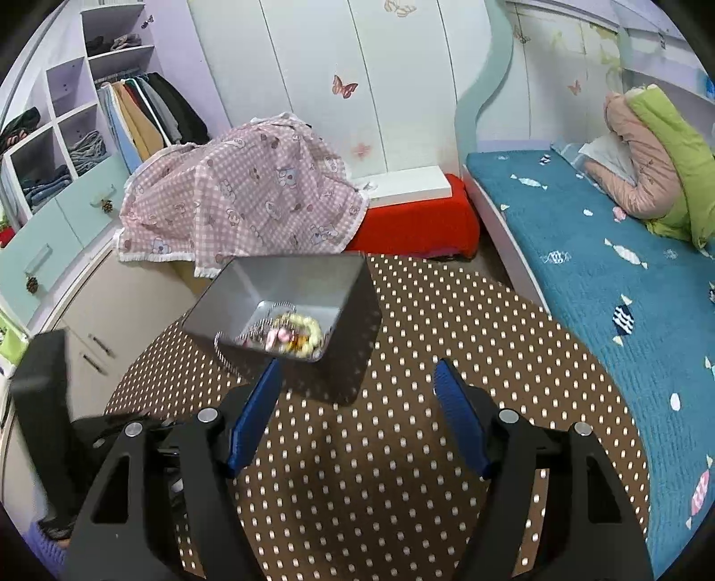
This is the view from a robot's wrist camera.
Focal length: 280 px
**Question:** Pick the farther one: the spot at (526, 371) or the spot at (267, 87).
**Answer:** It's the spot at (267, 87).

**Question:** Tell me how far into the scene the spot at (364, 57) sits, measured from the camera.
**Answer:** 36.4 inches or so.

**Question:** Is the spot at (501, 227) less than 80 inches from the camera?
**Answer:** Yes.

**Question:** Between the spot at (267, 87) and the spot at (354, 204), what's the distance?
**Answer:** Close to 30.4 inches.

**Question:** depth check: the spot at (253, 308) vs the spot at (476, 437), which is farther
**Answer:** The spot at (253, 308), by depth.

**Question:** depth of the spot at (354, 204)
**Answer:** The spot at (354, 204) sits about 45.0 inches away.

